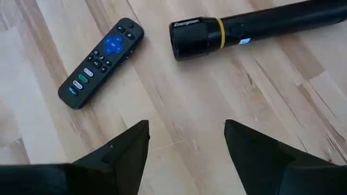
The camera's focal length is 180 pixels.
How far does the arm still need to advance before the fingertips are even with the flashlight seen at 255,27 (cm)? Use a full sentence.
The approach depth from the fingertips to the flashlight seen at 255,27 is about 13 cm.
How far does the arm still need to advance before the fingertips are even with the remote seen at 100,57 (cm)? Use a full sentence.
The approach depth from the fingertips to the remote seen at 100,57 is about 13 cm.
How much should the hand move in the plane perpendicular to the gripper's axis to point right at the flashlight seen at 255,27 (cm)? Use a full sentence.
Before approaching the flashlight seen at 255,27, the arm must first move 9 cm right and 6 cm up.
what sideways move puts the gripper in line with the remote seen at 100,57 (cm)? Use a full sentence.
For the fingers to line up with the remote seen at 100,57, the hand should shift 10 cm left.
